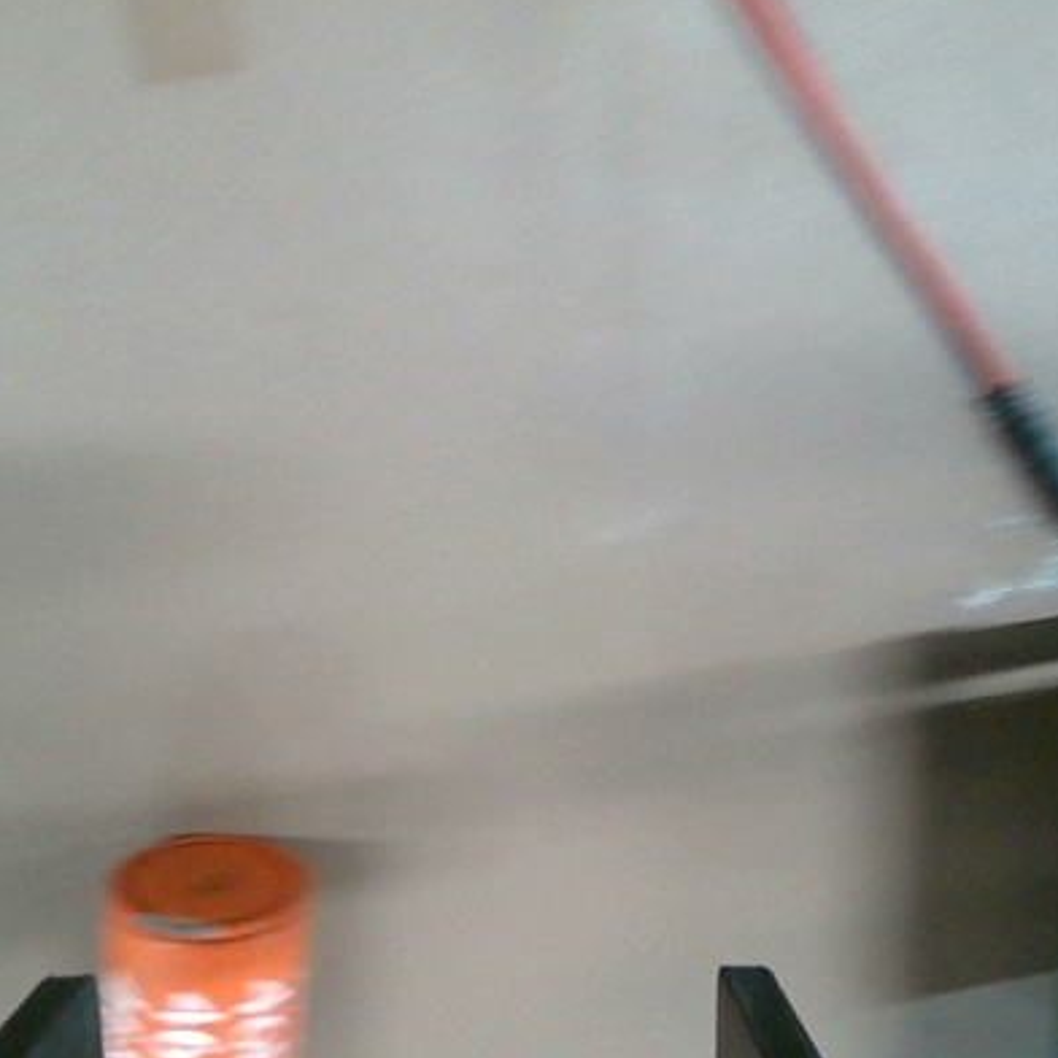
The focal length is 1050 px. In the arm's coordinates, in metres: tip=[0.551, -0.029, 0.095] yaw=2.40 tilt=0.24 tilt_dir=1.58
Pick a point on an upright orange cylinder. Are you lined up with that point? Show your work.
Upright orange cylinder: pixel (203, 1021)
Going straight down, the gripper lands at: (369, 739)
Gap right in the picture: about -0.042 m
Gap up in the picture: about -0.047 m
Picture right, in the arm's axes = (cos(yaw), sin(yaw)) = (cos(2.40), sin(2.40)) = (-0.737, 0.675)
Picture up, in the arm's axes = (-sin(yaw), cos(yaw)) = (-0.675, -0.737)
Move = gap right * picture right + gap up * picture up = -0.042 * (-0.737, 0.675) + (-0.047) * (-0.675, -0.737) = (0.063, 0.006) m
Goal = tip + move = (0.551, -0.029) + (0.063, 0.006) = (0.614, -0.023) m
Distance to move = sqrt(0.063^2 + 0.006^2) = 0.063 m
Lined up (within 0.02 m)? 0.063 >= 0.02, so no
